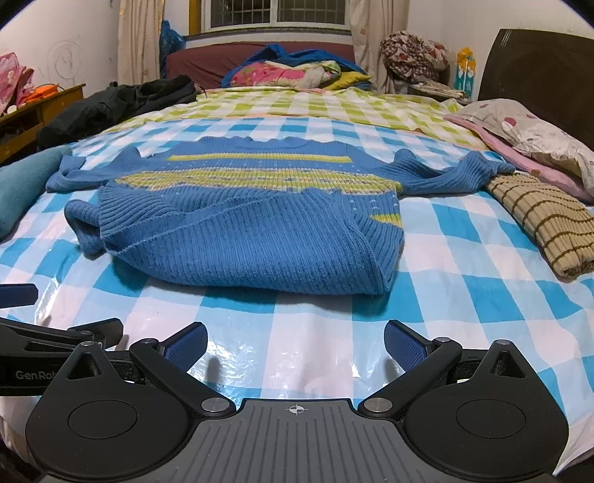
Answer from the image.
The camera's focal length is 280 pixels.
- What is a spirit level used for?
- A spirit level is used to check whether a surface is perfectly horizontal or vertical.
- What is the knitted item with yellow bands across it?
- It is a blue long-sleeved sweater.
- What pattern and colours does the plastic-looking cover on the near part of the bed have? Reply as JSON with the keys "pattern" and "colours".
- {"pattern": "checked", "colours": ["blue", "white"]}
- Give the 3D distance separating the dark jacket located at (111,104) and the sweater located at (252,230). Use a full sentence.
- The sweater located at (252,230) lies at a distance from the dark jacket located at (111,104) of about 90.7 cm.
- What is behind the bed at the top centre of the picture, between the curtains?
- A window with bars
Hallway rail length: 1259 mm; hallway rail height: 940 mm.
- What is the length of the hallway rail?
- 1259 mm
